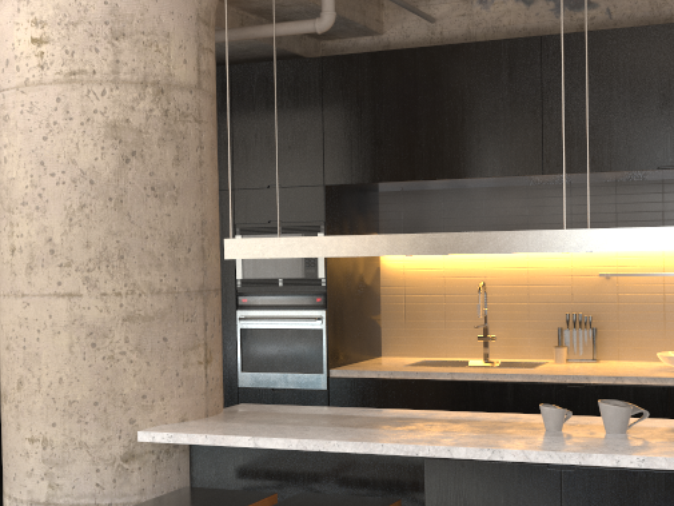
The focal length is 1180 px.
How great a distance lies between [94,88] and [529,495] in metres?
2.58

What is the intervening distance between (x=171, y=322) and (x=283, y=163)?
272 cm

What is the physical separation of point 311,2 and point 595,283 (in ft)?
8.89

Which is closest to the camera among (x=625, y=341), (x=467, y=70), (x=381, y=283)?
(x=467, y=70)

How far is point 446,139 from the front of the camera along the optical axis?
7497mm

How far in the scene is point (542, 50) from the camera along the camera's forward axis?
286 inches

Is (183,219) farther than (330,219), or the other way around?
(330,219)

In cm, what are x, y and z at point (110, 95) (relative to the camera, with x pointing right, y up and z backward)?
(-101, 70, -529)

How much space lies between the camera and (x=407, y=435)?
16.1ft

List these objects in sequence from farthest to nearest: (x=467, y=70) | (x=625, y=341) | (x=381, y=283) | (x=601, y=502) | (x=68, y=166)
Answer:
1. (x=381, y=283)
2. (x=625, y=341)
3. (x=467, y=70)
4. (x=68, y=166)
5. (x=601, y=502)

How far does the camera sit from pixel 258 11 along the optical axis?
781 cm

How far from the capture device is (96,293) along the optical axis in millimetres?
5275

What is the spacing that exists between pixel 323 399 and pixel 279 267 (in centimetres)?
93

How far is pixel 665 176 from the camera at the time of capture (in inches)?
303

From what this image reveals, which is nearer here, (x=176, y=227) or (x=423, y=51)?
(x=176, y=227)

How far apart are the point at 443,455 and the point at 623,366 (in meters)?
3.40

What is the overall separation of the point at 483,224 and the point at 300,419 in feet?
11.1

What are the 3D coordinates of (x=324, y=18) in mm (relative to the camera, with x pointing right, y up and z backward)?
(-66, 1272, -6458)

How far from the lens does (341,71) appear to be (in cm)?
777

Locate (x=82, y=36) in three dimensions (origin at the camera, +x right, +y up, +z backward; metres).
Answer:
(-1.14, 0.96, -5.28)

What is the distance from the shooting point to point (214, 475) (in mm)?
5417

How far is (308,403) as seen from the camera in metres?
7.88

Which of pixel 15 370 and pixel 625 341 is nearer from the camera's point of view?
pixel 15 370
